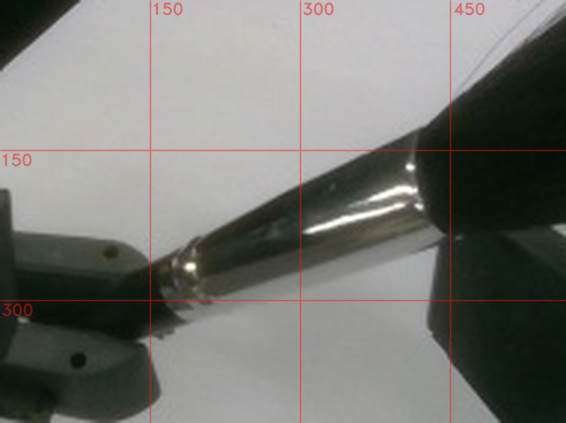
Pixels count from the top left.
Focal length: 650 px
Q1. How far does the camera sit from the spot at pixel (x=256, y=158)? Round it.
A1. 29 centimetres

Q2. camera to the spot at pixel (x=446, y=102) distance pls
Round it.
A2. 27 centimetres

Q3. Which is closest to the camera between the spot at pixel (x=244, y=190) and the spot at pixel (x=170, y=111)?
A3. The spot at pixel (x=244, y=190)

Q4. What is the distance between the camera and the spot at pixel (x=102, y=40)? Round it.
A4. 45 centimetres

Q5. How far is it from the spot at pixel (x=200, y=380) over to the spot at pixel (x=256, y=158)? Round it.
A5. 11 centimetres

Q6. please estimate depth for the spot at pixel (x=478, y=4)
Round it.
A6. 31 centimetres

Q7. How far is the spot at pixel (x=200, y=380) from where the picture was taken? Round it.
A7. 22 centimetres

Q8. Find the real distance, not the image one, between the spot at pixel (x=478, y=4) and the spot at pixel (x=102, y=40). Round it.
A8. 26 centimetres

